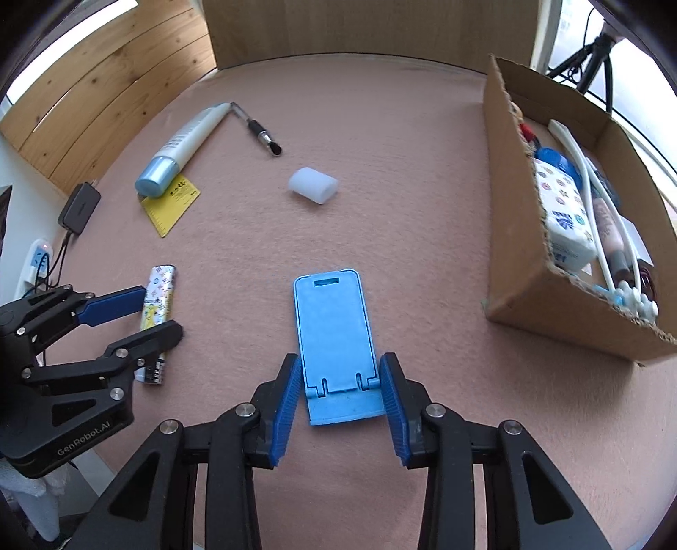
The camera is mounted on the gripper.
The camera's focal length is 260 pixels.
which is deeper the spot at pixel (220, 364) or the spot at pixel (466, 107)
The spot at pixel (466, 107) is deeper.

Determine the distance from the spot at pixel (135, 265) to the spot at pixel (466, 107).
About 13.7in apart.

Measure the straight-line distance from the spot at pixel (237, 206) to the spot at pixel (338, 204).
Close to 3.0in.

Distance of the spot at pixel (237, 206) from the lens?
Looks like 6.8in.

